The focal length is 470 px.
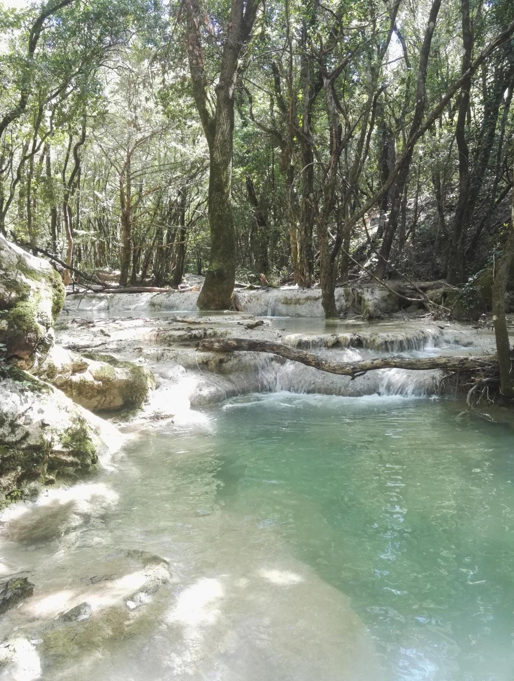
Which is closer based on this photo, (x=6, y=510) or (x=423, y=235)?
(x=6, y=510)

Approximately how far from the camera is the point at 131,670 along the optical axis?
1982 millimetres

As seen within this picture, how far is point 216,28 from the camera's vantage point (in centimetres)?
1442

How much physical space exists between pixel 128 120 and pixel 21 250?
14025 millimetres

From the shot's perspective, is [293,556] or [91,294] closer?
[293,556]

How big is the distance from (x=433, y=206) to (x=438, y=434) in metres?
17.0

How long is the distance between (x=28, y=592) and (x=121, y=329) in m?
7.67

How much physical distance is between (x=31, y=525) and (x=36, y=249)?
463 inches

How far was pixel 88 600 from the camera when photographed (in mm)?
2328

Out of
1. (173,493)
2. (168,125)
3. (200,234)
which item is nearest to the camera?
(173,493)

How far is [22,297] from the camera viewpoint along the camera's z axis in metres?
4.27

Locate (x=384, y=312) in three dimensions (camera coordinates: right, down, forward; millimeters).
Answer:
(3645, -796, 13461)

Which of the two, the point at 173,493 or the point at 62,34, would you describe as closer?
the point at 173,493

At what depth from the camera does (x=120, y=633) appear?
7.06 ft

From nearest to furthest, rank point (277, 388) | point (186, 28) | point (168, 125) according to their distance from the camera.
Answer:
1. point (277, 388)
2. point (186, 28)
3. point (168, 125)

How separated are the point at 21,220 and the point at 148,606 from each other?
2449 centimetres

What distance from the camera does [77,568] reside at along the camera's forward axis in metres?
2.72

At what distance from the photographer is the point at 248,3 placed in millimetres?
12375

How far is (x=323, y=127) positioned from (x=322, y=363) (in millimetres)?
14323

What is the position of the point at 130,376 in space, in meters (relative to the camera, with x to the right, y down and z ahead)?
(-1.65, 0.48, 6.14)

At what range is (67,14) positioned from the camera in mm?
13531

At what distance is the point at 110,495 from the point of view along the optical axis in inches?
153

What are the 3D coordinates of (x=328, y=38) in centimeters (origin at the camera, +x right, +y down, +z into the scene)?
(190, -797, 1239)
